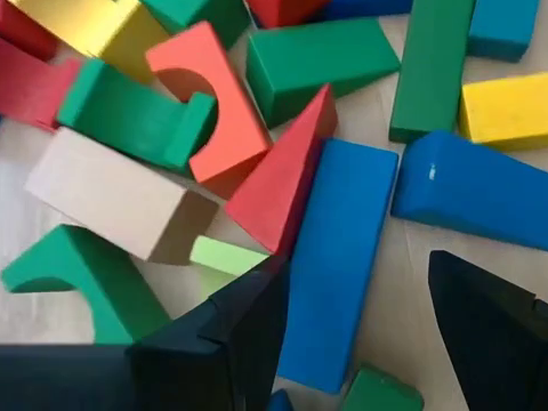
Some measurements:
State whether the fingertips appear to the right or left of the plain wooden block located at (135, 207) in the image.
right
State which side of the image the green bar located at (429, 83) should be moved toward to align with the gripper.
left
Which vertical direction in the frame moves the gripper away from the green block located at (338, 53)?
down
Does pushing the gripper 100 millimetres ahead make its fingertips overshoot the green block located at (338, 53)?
Yes.
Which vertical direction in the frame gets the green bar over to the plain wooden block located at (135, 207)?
down
